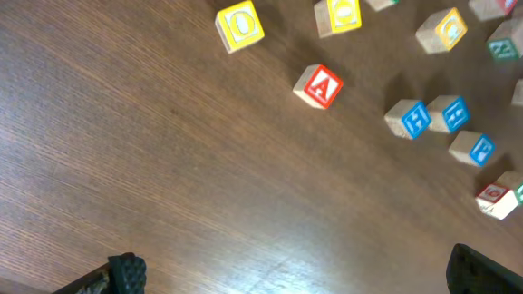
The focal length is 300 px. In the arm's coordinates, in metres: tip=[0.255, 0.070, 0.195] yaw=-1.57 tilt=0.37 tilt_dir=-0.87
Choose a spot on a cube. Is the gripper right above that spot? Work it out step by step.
Cube: at (448, 108)
Spot straight below the gripper: (225, 152)
Gap right in the picture ≈ 0.236 m
Gap up in the picture ≈ 0.046 m
Picture right, in the arm's axes = (cos(yaw), sin(yaw)) = (cos(-1.57), sin(-1.57)) = (0.001, -1.000)
Picture up, in the arm's axes = (-sin(yaw), cos(yaw)) = (1.000, 0.001)
Move = gap right * picture right + gap up * picture up = 0.236 * (0.001, -1.000) + 0.046 * (1.000, 0.001) = (0.046, -0.236) m
Target = tip + move = (0.255, 0.070) + (0.046, -0.236) = (0.301, -0.166) m
Length of the move = sqrt(0.046^2 + (-0.236)^2) = 0.240 m
Lined up (within 0.02 m)? 0.240 >= 0.02, so no
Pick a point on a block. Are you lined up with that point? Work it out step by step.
Block: at (440, 33)
Spot straight below the gripper: (225, 152)
Gap right in the picture ≈ 0.214 m
Gap up in the picture ≈ 0.121 m
Picture right, in the arm's axes = (cos(yaw), sin(yaw)) = (cos(-1.57), sin(-1.57)) = (0.001, -1.000)
Picture up, in the arm's axes = (-sin(yaw), cos(yaw)) = (1.000, 0.001)
Move = gap right * picture right + gap up * picture up = 0.214 * (0.001, -1.000) + 0.121 * (1.000, 0.001) = (0.121, -0.214) m
Target = tip + move = (0.255, 0.070) + (0.121, -0.214) = (0.376, -0.144) m
Length of the move = sqrt(0.121^2 + (-0.214)^2) = 0.246 m
Lined up (within 0.02 m)? 0.246 >= 0.02, so no
